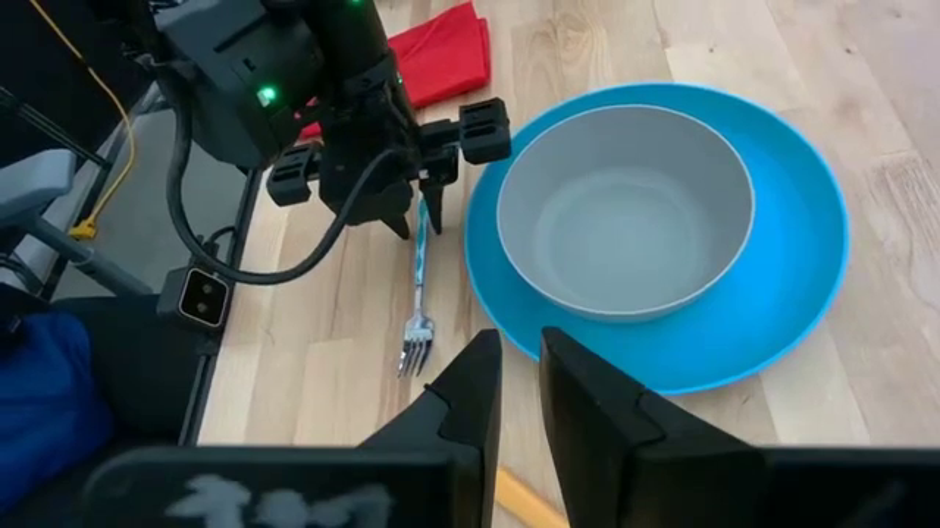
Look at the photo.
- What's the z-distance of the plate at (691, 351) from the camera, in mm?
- approx. 299 millimeters
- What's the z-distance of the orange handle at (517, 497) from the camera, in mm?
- approx. 295 millimeters
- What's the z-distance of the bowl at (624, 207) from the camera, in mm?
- approx. 362 millimeters
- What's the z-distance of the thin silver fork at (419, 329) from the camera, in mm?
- approx. 369 millimeters
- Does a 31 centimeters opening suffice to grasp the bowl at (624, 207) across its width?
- yes
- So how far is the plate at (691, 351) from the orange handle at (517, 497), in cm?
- approx. 14.3 centimeters
